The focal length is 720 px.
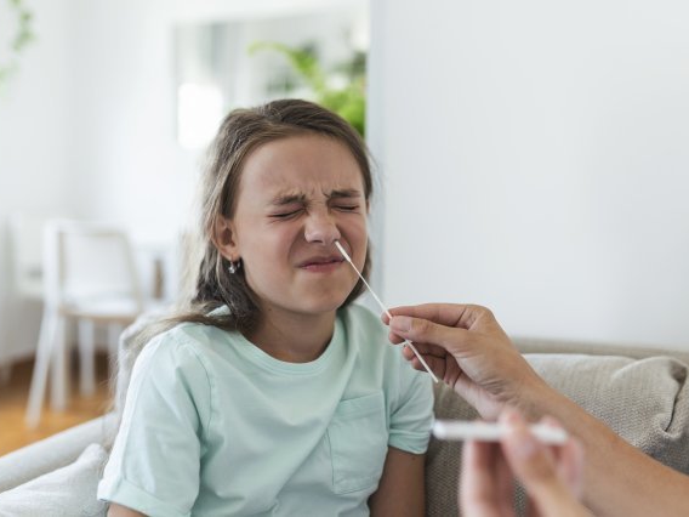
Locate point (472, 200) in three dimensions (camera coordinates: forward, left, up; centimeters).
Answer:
(145, -26, 12)

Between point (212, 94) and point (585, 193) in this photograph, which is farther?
point (212, 94)

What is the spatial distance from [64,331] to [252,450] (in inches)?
104

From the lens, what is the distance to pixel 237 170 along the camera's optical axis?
1022 mm

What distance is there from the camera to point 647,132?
4.27ft

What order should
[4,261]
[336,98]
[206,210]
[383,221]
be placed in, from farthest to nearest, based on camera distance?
[4,261] > [336,98] > [383,221] > [206,210]

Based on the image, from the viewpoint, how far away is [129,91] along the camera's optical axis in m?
4.14

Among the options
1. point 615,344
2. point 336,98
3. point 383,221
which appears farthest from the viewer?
point 336,98

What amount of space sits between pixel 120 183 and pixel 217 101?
770mm

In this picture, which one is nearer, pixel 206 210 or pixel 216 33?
pixel 206 210

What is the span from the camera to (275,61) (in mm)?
3853

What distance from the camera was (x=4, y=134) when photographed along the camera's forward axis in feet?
12.2

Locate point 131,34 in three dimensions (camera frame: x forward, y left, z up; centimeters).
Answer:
(412, 122, 129)

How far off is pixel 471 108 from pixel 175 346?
80 cm

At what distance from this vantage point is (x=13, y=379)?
152 inches

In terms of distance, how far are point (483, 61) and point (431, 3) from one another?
6.6 inches

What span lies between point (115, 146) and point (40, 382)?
5.08 feet

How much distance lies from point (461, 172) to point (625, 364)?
19.9 inches

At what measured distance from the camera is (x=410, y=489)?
1.11 m

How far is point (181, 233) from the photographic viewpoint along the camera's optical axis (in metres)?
1.29

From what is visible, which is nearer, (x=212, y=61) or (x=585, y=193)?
(x=585, y=193)

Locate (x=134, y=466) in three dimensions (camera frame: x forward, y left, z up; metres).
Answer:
(0.86, 0.25, -0.25)

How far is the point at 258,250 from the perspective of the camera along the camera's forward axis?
3.22 ft
